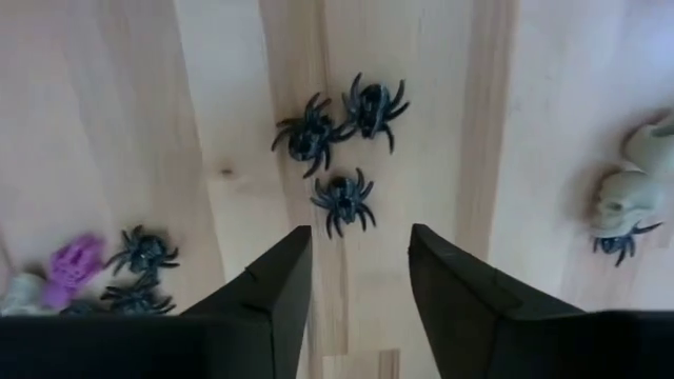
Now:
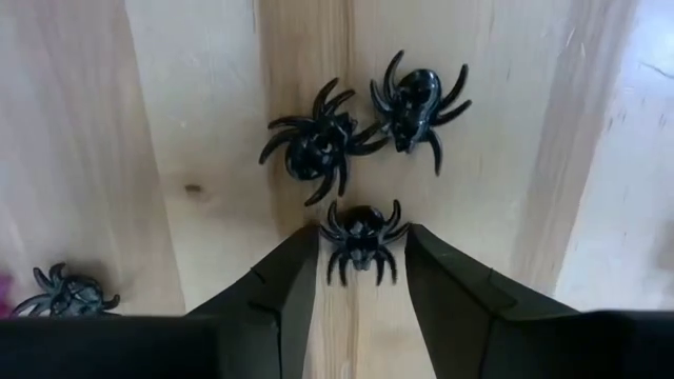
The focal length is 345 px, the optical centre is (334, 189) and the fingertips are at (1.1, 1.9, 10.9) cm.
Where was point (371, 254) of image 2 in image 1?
[353, 209]
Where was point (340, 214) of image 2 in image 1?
[327, 184]
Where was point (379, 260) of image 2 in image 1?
[360, 212]
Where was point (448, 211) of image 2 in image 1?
[402, 177]
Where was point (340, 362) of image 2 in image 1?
[335, 300]
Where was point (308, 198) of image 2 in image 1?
[305, 173]
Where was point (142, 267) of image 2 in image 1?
[193, 230]
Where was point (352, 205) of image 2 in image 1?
[333, 177]
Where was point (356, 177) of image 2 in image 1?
[336, 156]
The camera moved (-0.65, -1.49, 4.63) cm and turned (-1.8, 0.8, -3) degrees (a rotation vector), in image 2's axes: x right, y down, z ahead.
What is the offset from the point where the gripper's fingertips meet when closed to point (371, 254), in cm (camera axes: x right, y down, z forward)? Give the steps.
Same point in image 1: (353, 209)
Lens distortion: small
Without the rotation = (353, 209) rotated by (1.8, -0.8, 3) degrees = (347, 199)
Disparity in y = 199 - 254 = -55 px
Pixels from centre = 199 - 189 = 10 px
Depth = (focal length * move down - pixels from centre * move ahead) / disparity = (345 * (-1.49) - 10 * 4.63) / (-55) = (-514.05 - 46.3) / (-55) = -560.35 / (-55) = 10.2 cm
Right of the camera = (x - centre x) * depth / focal length = (371 - 334) * 10.2 / 345 = 1.1 cm
Down from the camera = (y - centre y) * depth / focal length = (254 - 189) * 10.2 / 345 = 1.9 cm
From the fingertips = (right, down, depth) - fingertips = (1.1, 1.9, 10.2) - (1.1, 1.9, 10.9) = (0.0, 0.0, -0.7) cm
Between the fingers? yes
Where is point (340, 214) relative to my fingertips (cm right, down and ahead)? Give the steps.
Same point in image 1: (327, 184)
Lens distortion: small
Without the rotation = (327, 184) rotated by (1.8, -0.8, 3) degrees = (323, 173)
Disparity in y = 173 - 214 = -41 px
Pixels from centre = 173 - 189 = -16 px
Depth = (focal length * move down - pixels from centre * move ahead) / disparity = (345 * (-1.49) - (-16) * 4.63) / (-41) = (-514.05 - (-74.08)) / (-41) = -439.97 / (-41) = 10.7 cm
Right of the camera = (x - centre x) * depth / focal length = (340 - 334) * 10.7 / 345 = 0.2 cm
Down from the camera = (y - centre y) * depth / focal length = (214 - 189) * 10.7 / 345 = 0.8 cm
From the fingertips = (right, down, depth) - fingertips = (0.2, 0.8, 10.7) - (1.1, 1.9, 10.9) = (-0.9, -1.1, -0.2) cm
Between the fingers? maybe
